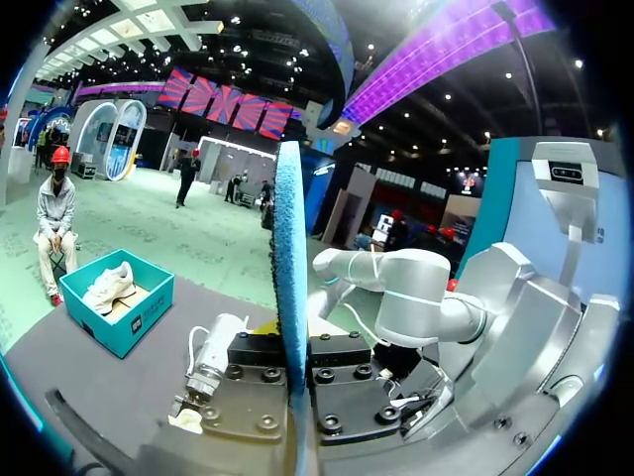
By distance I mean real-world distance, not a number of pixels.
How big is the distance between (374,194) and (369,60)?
4.09 m

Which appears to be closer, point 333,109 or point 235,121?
point 333,109

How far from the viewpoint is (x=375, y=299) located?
138.15 inches

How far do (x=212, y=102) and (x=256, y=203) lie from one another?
4058 mm

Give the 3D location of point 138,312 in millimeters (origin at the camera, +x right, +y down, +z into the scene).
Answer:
(-498, 220, 431)

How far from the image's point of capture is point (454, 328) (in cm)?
33.0

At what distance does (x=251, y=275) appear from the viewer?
2.98 m

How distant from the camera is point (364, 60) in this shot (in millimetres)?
3328

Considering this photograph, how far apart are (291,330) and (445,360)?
597 mm

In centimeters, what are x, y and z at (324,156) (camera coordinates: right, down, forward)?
(48.4, -255.2, 626.4)

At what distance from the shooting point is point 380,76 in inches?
131.75

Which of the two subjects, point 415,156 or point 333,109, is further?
point 415,156

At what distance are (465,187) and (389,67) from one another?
3.83 meters

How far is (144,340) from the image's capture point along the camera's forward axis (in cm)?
45.4

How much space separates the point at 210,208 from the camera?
5.49 metres

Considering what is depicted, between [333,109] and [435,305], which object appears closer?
[435,305]

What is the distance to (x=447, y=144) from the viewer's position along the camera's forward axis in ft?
15.99

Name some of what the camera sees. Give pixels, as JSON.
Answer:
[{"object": "insole", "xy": [289, 297]}]
